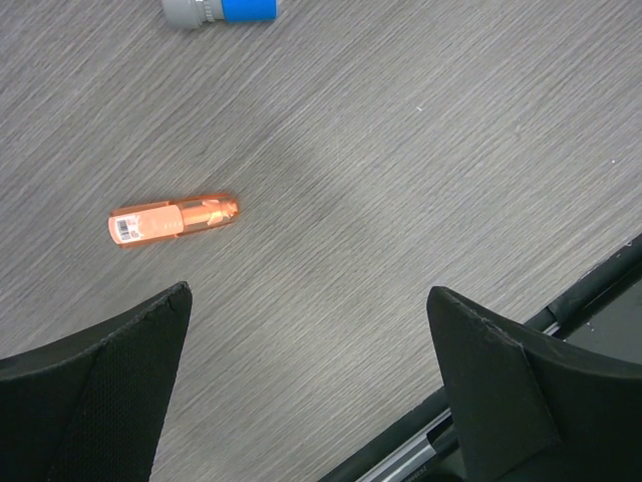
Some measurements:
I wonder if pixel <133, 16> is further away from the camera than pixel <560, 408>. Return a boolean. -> true
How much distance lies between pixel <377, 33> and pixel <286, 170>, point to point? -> approx. 106 mm
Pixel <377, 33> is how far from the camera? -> approx. 253 mm
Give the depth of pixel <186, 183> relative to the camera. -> approx. 267 mm
